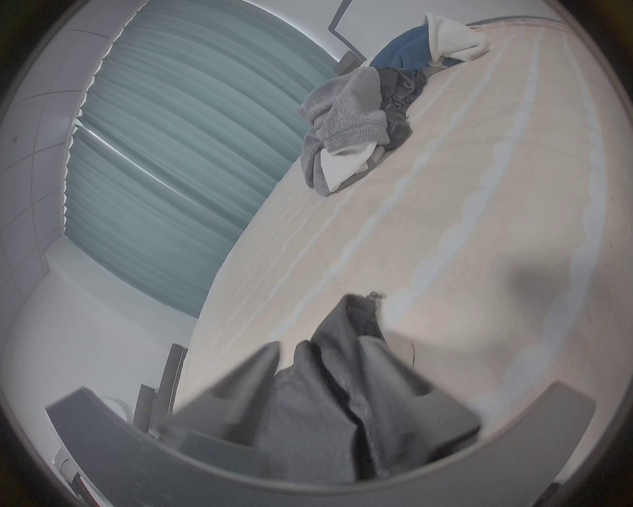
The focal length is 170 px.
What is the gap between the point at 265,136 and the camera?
1.168 metres

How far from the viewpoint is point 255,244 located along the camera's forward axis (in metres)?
0.563

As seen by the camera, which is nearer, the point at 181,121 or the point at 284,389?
the point at 284,389

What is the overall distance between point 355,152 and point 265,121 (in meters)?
1.348

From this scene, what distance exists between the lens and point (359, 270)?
14.3 centimetres

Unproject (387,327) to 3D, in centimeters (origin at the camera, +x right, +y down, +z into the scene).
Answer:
(4.6, 4.7, 9.9)

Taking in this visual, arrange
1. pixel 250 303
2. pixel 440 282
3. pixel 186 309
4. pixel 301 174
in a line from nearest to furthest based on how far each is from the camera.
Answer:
1. pixel 440 282
2. pixel 250 303
3. pixel 301 174
4. pixel 186 309

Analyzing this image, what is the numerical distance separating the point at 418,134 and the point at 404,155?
0.041 m

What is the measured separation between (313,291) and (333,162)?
0.183 m

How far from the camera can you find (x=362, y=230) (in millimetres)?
165

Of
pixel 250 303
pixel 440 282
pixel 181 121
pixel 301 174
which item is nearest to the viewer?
pixel 440 282

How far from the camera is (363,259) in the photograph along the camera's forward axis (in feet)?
0.475

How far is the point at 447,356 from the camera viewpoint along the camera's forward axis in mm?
64

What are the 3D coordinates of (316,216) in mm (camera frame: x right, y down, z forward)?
(1, -60, 271)

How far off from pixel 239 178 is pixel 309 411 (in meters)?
1.565

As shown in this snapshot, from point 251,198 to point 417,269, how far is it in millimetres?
1551

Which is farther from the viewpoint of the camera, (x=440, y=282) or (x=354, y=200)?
(x=354, y=200)

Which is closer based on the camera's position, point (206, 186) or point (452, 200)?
point (452, 200)

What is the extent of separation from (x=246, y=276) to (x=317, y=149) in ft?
1.150

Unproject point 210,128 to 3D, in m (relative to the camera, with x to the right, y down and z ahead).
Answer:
(-0.831, -0.989, 1.025)

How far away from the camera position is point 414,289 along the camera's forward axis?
98 mm

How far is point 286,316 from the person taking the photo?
0.194 meters

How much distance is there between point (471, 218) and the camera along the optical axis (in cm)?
8.5
